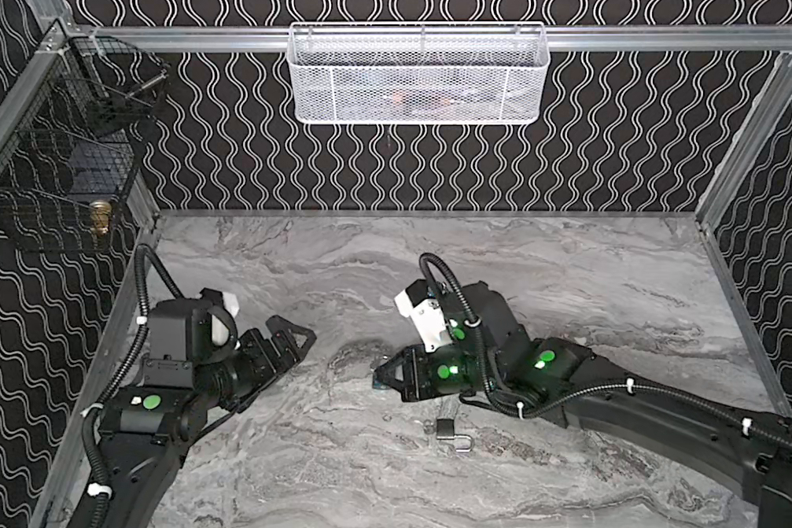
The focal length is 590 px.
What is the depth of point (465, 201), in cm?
124.6
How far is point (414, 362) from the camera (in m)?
0.69
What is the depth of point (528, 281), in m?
1.12
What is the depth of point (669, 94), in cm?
105.2
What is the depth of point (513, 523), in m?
0.84
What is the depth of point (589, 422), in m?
0.56
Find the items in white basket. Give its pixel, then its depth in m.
(397, 97), 0.975 m
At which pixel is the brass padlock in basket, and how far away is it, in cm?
(99, 210), 82.0 cm
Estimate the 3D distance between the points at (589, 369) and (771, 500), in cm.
18.6
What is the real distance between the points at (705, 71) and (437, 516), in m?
0.86
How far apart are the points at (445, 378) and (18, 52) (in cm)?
77.8
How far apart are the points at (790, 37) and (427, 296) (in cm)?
75.2
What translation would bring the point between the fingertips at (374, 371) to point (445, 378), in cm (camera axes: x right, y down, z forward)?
8.6, -0.8, -10.0
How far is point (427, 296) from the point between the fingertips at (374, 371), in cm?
13.5
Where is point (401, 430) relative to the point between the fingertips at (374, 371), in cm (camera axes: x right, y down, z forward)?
3.7, 11.8, 14.9
